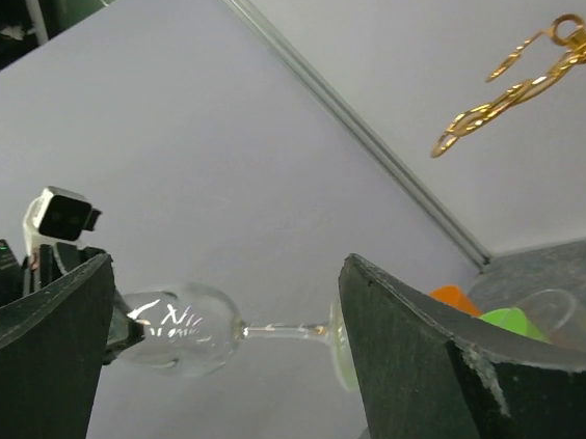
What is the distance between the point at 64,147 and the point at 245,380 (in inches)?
21.48

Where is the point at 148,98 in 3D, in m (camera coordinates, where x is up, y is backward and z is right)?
(0.244, -0.865, -0.291)

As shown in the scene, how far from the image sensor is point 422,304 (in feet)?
0.339

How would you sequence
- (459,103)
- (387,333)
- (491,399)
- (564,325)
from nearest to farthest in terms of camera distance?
(491,399), (387,333), (564,325), (459,103)

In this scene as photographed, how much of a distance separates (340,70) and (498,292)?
51.4 cm

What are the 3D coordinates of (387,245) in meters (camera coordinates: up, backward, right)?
(-0.054, -0.970, 0.191)

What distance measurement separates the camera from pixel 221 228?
2.818 feet

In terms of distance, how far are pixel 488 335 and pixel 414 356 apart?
15mm

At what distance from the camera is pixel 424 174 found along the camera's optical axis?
981mm

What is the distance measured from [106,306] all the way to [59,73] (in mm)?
853

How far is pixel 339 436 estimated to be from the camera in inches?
33.39

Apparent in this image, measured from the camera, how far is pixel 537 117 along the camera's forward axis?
732 mm

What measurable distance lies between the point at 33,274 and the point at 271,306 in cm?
54.8

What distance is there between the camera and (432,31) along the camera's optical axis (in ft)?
2.436

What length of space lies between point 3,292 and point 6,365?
1.264 ft

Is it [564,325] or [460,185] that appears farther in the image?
[460,185]

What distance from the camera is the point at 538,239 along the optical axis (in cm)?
88.7

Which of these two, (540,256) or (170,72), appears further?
(170,72)

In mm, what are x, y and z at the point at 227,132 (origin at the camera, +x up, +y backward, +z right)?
(178, -906, -137)

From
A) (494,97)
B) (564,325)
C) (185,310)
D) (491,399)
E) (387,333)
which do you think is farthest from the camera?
(494,97)

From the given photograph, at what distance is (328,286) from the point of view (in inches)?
35.70

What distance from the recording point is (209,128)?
89.5 centimetres

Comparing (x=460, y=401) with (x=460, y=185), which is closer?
(x=460, y=401)
